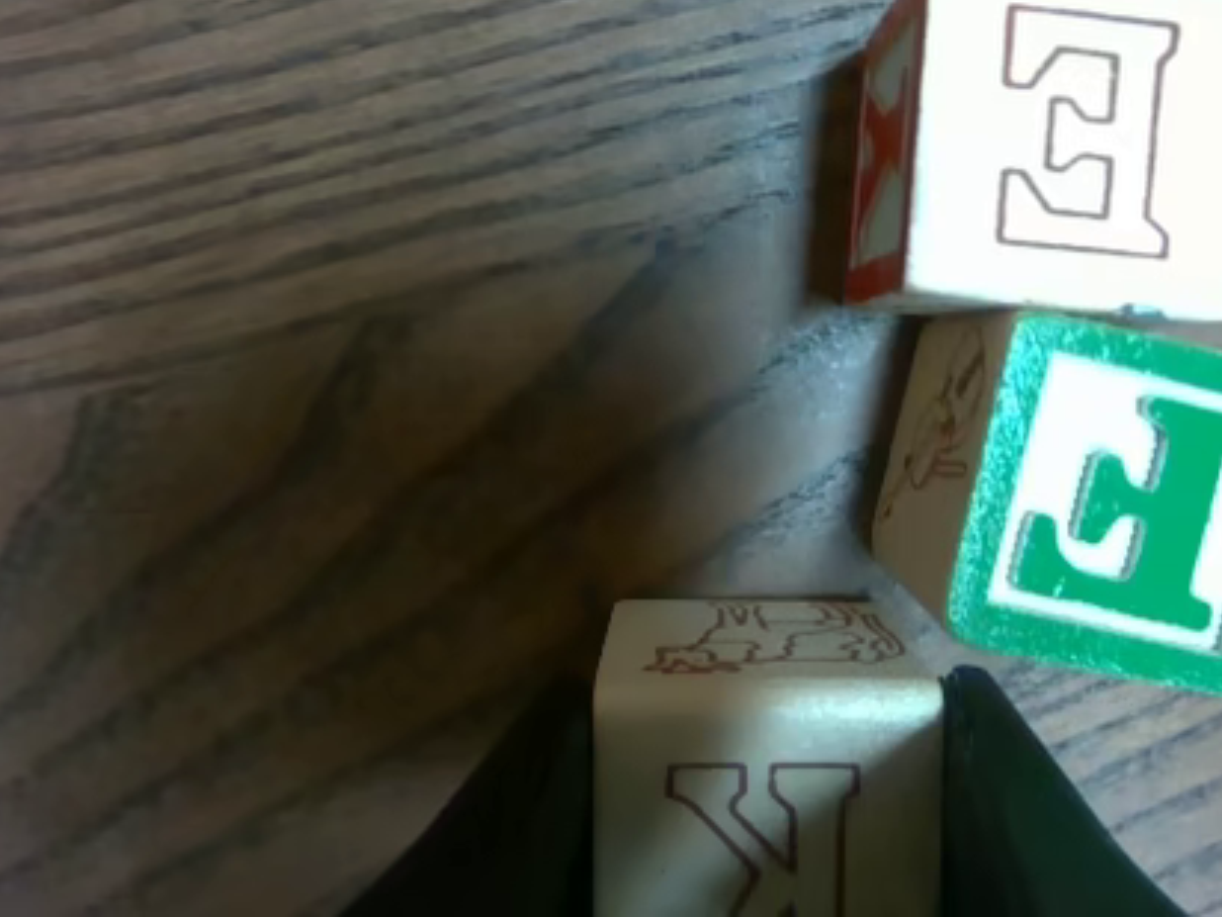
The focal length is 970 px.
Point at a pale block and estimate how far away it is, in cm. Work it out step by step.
Position in the image: (766, 698)
Edges: (594, 758), (938, 758)
Size in pixels = 938 - 594 = 344 px
Real size ≈ 2.9 cm
Distance from the camera = focal length × real size / size in pixels = 970 × 2.9 / 344 = 8.2 cm
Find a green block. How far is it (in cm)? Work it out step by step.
Position in the image: (1095, 476)
Edges: (1055, 659), (1131, 329)
Size in pixels = √((1131 - 1055)² + (659 - 329)²) = 339 px
Real size ≈ 2.9 cm
Distance from the camera = focal length × real size / size in pixels = 970 × 2.9 / 339 = 8.3 cm
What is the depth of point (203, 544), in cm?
10.7
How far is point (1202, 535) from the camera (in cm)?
8.4
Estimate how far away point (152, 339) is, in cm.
10.5
